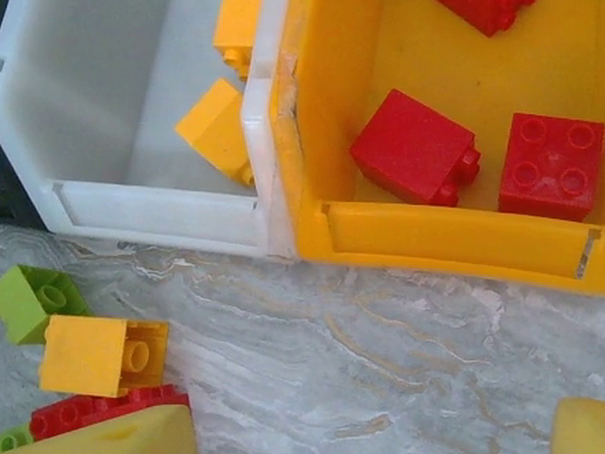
quick check: the green brick near (28, 293) left or right of the tool tip -> left
what's the side-to-side gap from the fingers to the white bin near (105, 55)
Measure in centimeters. A rough figure will do. Digits only. Positive means right. -> -12
how far till the fingertips are even with the white bin
Measure in centimeters. A rough figure will do. Digits only. -> 19
